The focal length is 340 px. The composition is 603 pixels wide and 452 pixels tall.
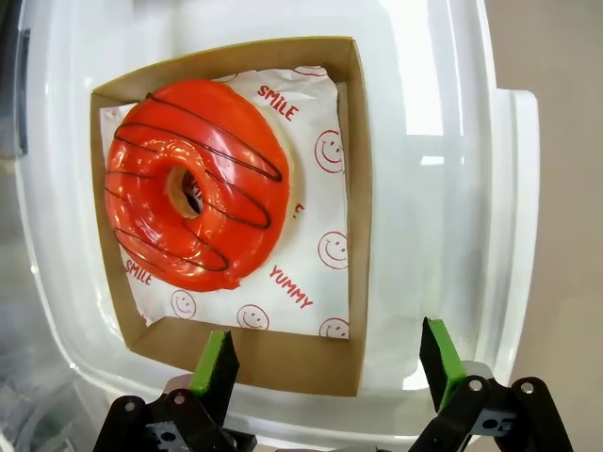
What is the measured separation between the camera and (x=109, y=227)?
0.155m

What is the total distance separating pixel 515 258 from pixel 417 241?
0.147 feet

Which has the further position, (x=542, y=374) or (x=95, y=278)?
(x=95, y=278)

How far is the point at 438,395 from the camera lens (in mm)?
105

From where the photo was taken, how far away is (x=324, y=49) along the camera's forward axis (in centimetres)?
11.0

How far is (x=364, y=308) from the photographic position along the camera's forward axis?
0.456ft

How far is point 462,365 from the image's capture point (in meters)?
0.101

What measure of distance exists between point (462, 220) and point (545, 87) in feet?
0.243

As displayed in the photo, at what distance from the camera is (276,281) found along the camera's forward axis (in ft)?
0.545

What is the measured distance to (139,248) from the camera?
13.9 cm

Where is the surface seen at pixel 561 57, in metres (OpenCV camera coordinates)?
(0.117, -0.078, 0.107)

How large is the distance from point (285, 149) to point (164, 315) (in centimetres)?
12.8

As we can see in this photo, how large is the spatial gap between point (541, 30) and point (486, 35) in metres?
0.038

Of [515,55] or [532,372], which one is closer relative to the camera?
[515,55]

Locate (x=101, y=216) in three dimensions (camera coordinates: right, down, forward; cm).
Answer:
(-10.0, -0.8, 15.1)

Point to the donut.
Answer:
[193,188]

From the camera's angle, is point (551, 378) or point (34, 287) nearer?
point (551, 378)

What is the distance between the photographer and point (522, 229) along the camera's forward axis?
0.104m
